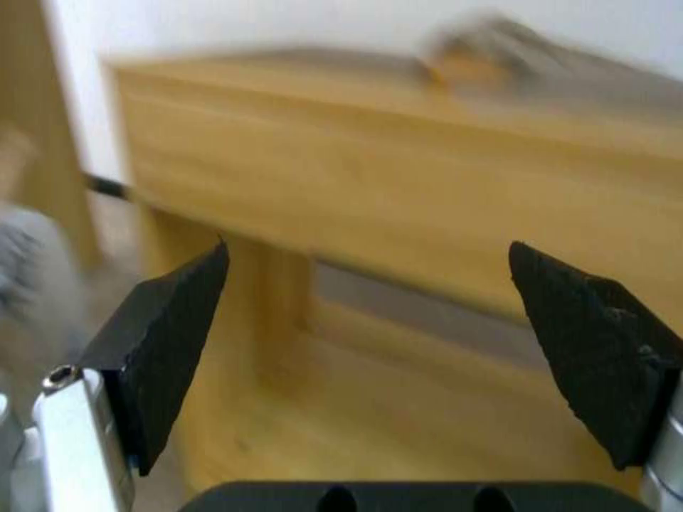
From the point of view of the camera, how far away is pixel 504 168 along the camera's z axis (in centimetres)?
17.0

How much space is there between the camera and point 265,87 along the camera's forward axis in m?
0.21

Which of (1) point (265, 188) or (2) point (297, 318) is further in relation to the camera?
(2) point (297, 318)

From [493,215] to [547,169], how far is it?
0.096ft

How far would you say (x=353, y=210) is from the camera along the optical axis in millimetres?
211

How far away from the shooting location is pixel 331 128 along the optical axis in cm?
19.8

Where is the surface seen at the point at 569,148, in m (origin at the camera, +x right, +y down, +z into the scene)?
(0.104, -0.037, 0.157)

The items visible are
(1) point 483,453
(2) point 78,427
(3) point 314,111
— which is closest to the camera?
(2) point 78,427

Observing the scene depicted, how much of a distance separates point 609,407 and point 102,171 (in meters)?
1.71

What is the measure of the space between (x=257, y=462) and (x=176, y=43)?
971mm

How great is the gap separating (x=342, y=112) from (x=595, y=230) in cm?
13.5

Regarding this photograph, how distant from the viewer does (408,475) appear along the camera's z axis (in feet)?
1.63

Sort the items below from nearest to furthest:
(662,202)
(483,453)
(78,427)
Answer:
(78,427)
(662,202)
(483,453)

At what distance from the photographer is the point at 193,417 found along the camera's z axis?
0.52 meters

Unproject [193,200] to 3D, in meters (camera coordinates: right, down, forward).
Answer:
(-0.115, -0.032, 0.266)

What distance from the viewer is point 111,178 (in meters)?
1.40

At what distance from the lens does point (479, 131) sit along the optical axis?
0.554ft

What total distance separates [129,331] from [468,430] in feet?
1.85

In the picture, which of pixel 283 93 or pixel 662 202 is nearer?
pixel 662 202

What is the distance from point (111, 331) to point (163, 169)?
217 millimetres

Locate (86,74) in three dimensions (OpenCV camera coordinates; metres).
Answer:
(-0.946, -0.504, 1.260)

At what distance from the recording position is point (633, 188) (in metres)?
0.15
